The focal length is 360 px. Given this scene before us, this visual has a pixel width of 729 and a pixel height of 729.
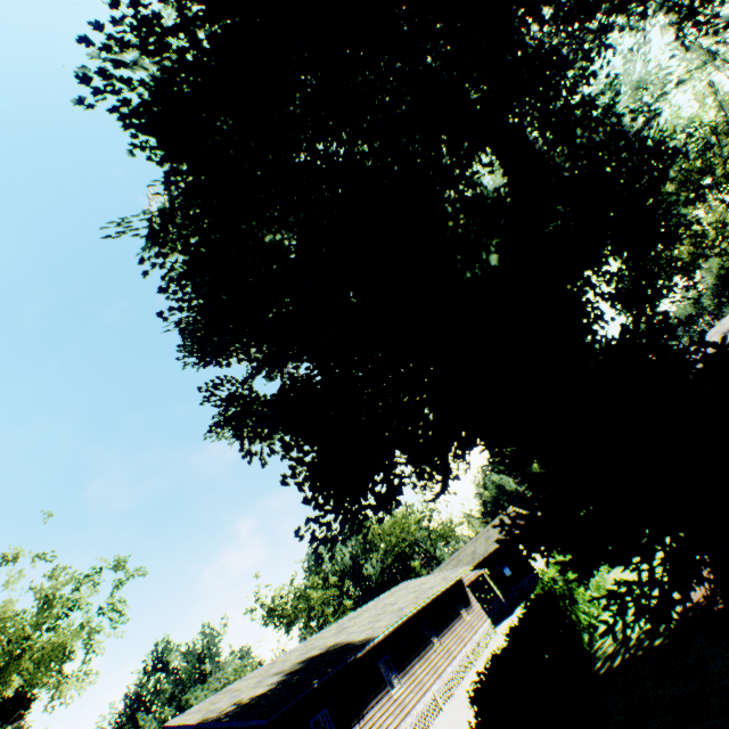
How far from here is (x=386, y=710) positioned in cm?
1723

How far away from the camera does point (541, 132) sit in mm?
14898

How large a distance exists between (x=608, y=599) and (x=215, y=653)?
95493 mm

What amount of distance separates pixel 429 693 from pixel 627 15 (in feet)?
95.6

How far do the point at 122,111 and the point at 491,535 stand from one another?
4339 cm

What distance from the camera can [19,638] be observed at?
60.6ft

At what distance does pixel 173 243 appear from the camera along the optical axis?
15.3 m

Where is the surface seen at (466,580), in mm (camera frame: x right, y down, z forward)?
(8356, 17692, 29875)

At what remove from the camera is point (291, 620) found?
58406 millimetres

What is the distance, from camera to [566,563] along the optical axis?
9727 millimetres

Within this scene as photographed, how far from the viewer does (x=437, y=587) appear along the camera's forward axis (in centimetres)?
2534

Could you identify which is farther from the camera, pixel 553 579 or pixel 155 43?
pixel 553 579

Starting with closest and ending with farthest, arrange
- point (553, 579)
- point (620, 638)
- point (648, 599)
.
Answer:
point (648, 599) < point (620, 638) < point (553, 579)

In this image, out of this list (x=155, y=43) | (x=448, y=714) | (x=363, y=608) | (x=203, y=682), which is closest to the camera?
(x=155, y=43)

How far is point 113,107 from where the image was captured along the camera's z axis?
436 inches

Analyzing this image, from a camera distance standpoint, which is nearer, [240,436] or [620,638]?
[620,638]

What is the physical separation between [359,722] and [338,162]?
23.6 meters

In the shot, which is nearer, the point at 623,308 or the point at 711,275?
the point at 623,308

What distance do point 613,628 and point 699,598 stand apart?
15.4 feet

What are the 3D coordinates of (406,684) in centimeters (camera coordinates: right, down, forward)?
(216, 1663, 1897)

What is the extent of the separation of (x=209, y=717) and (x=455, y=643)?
15.4 m

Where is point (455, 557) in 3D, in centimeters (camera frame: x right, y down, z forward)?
(1041, 2220, 4191)

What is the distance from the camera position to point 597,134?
14.9 m
